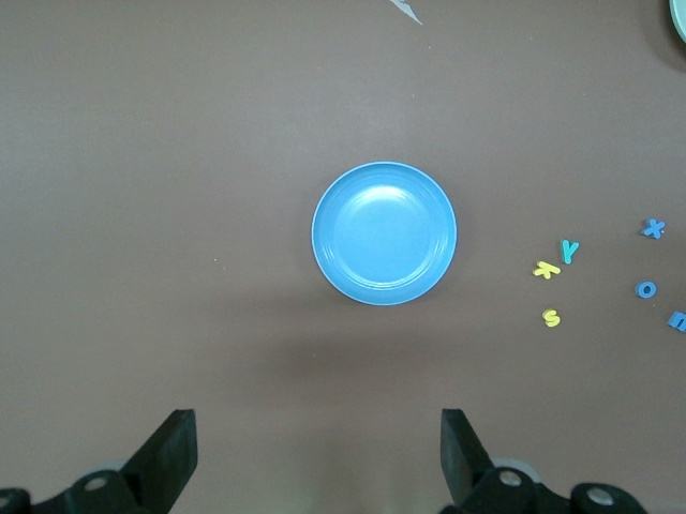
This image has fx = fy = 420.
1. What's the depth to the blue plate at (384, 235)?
approximately 58.5 centimeters
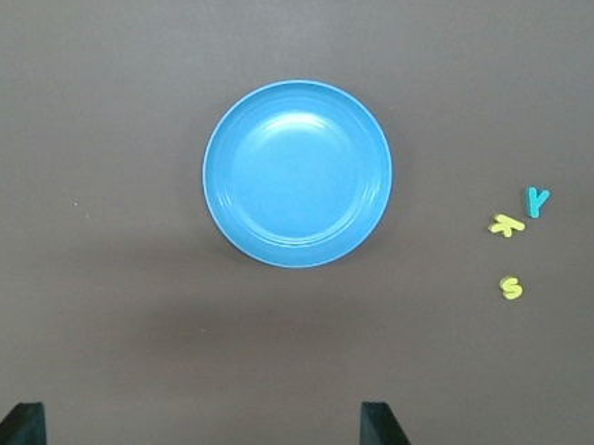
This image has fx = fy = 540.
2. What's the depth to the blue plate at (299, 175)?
approximately 57.7 centimeters
